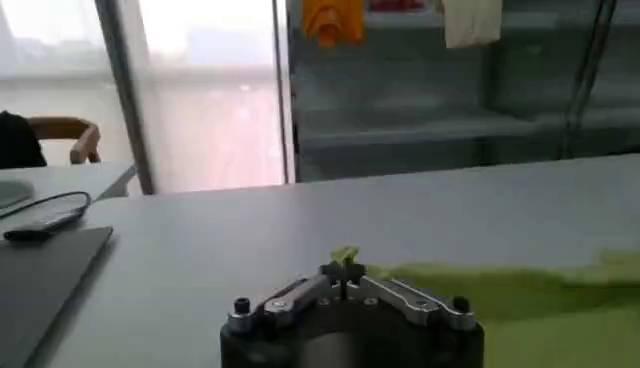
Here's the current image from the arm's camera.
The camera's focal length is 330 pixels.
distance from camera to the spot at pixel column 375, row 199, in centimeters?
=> 49.5 cm from the camera.
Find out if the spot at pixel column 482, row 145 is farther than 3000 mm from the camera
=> no
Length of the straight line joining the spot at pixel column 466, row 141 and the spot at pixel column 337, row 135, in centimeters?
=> About 80.4 cm.
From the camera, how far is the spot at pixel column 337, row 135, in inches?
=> About 42.4 in.
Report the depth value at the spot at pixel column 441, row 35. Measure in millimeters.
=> 1387 mm.
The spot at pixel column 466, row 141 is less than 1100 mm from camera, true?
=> no
